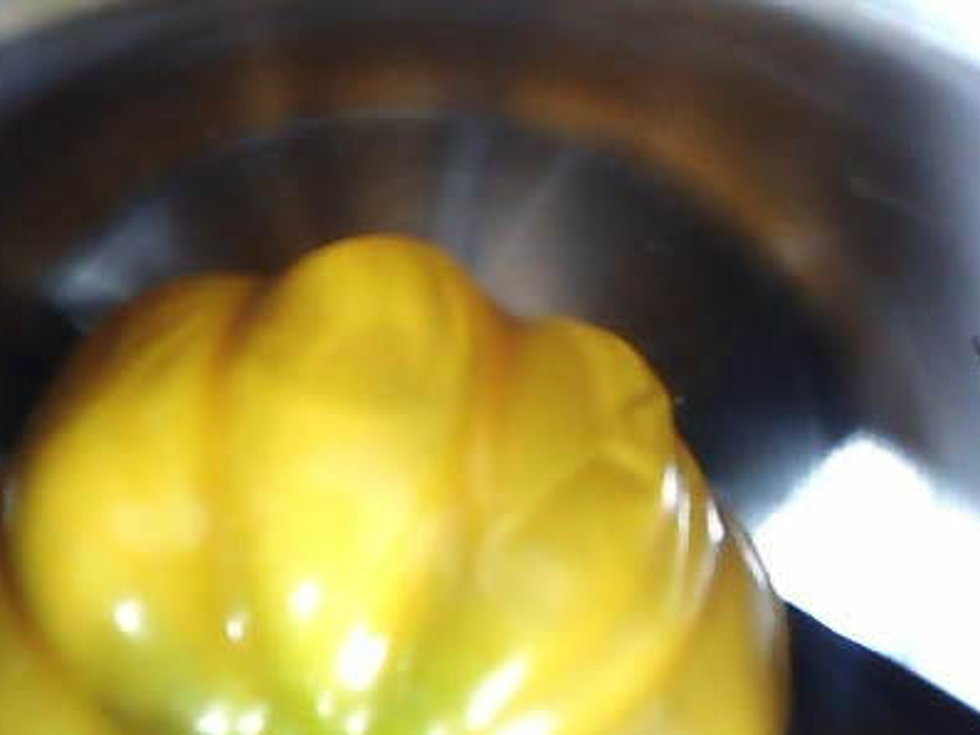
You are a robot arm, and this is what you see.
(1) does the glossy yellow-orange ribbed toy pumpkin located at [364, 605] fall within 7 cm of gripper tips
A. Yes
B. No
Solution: A. Yes
